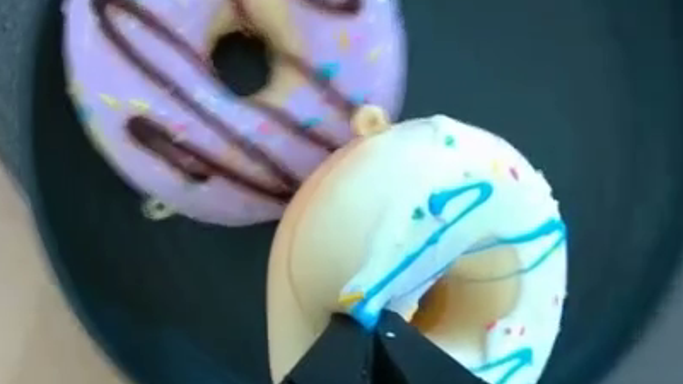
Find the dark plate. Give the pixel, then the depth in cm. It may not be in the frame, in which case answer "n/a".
(618,135), 19.9 cm
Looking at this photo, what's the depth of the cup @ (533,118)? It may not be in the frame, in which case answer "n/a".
n/a
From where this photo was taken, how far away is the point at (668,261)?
About 20.5 cm
